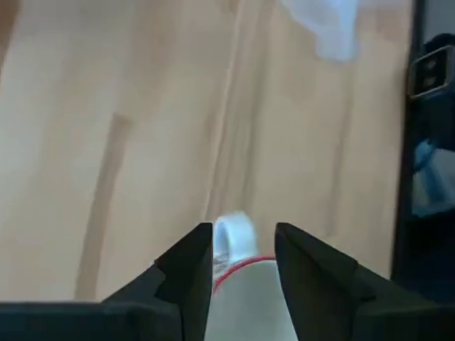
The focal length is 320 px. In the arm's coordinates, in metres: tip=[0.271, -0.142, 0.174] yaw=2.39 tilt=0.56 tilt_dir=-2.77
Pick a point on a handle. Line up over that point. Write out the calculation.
Handle: at (233, 232)
Going straight down, the gripper lands at: (175, 233)
Gap right in the picture ≈ 0.047 m
Gap up in the picture ≈ 0.001 m
Picture right, in the arm's axes = (cos(yaw), sin(yaw)) = (cos(2.39), sin(2.39)) = (-0.731, 0.683)
Picture up, in the arm's axes = (-sin(yaw), cos(yaw)) = (-0.683, -0.731)
Move = gap right * picture right + gap up * picture up = 0.047 * (-0.731, 0.683) + 0.001 * (-0.683, -0.731) = (-0.035, 0.031) m
Target = tip + move = (0.271, -0.142) + (-0.035, 0.031) = (0.236, -0.111) m
Distance to move = sqrt((-0.035)^2 + 0.031^2) = 0.047 m
Lined up before the move (within 0.02 m)? 0.047 >= 0.02, so no
